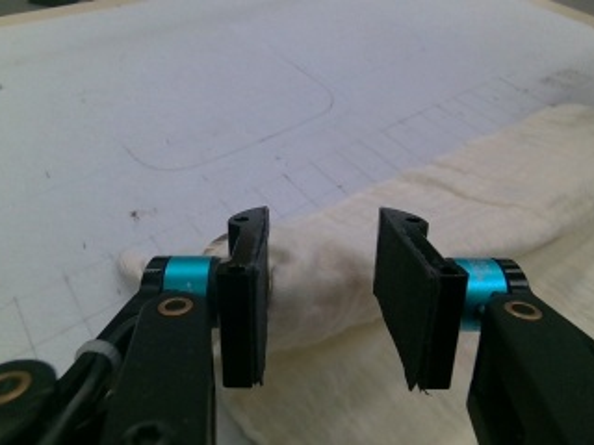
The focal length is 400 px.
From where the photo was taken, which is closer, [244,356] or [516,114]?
[244,356]

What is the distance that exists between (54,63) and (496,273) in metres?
0.318

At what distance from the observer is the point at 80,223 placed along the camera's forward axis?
7.39 inches

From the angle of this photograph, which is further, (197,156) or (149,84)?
(149,84)

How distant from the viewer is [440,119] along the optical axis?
27.9 centimetres

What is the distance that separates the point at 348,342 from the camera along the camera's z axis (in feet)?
0.531

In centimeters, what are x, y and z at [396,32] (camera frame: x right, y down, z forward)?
(9.0, -17.4, 37.0)

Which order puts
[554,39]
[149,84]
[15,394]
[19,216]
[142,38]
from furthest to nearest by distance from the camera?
1. [554,39]
2. [142,38]
3. [149,84]
4. [19,216]
5. [15,394]

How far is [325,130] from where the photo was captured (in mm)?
257

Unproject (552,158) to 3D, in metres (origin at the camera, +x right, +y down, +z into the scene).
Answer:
(0.150, -0.038, 0.240)

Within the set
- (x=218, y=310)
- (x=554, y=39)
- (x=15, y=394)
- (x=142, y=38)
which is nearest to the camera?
(x=15, y=394)

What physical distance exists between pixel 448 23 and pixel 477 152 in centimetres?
21.8

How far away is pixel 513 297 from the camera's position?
0.074 metres

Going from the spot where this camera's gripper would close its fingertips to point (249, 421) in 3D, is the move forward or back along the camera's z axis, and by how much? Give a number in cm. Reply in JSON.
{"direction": "forward", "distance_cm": 2.4}

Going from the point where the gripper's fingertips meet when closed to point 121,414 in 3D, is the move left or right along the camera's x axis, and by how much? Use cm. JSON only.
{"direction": "left", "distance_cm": 2.7}

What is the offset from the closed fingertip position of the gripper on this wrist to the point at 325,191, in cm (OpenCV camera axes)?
(0.9, -2.4, 10.5)

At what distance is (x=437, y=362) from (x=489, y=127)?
0.802ft

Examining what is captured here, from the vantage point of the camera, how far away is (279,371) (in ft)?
0.494

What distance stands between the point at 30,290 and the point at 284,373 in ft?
0.360

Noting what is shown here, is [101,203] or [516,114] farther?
[516,114]

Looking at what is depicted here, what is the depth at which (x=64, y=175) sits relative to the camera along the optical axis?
0.208m

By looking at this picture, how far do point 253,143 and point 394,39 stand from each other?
0.657ft

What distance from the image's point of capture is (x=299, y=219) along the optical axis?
0.202 meters

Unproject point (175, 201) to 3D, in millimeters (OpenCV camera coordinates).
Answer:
(-62, -11, 203)

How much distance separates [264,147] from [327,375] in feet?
0.454

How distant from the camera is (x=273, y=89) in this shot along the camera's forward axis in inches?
11.18

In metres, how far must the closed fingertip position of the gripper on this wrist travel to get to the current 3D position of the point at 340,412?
0.068
